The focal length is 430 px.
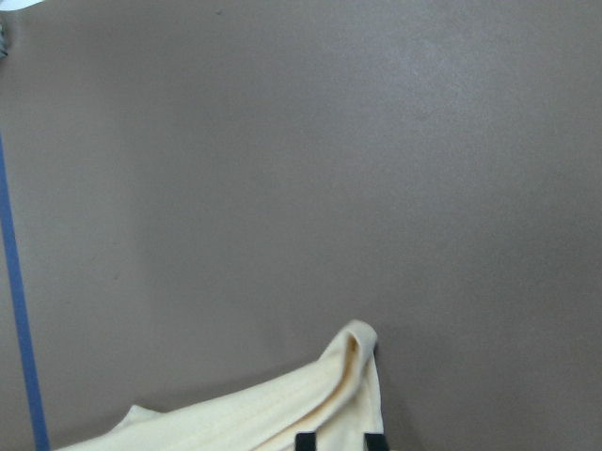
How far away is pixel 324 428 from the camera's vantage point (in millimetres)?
210

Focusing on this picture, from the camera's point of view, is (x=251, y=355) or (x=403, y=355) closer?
(x=403, y=355)

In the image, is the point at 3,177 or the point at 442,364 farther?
the point at 3,177

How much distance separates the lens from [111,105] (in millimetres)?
288

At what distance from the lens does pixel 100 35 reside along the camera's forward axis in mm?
301

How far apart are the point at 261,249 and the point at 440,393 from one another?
116 millimetres

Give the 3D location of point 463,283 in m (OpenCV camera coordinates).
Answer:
(0.078, 0.029, 0.210)

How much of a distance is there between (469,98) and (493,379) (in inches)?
5.44

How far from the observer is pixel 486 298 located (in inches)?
8.11

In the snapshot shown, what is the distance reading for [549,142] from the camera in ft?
0.686

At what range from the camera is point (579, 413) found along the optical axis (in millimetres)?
188

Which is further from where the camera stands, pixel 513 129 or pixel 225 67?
pixel 225 67

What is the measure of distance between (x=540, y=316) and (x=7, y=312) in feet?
1.035

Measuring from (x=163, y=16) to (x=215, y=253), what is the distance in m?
0.165

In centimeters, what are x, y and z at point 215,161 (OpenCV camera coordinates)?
(-5.1, -3.8, 25.9)

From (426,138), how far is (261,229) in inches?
4.00

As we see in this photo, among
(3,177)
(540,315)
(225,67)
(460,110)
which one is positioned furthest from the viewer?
(3,177)

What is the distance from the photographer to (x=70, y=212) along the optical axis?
0.930 feet

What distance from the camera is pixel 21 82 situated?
315mm

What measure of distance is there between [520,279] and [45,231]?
28.5cm

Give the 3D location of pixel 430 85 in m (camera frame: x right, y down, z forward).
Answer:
(0.068, -0.074, 0.230)

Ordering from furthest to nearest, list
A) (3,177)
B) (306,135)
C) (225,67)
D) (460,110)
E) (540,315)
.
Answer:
(3,177) > (225,67) > (306,135) > (460,110) > (540,315)

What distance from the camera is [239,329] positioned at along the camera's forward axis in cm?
23.8
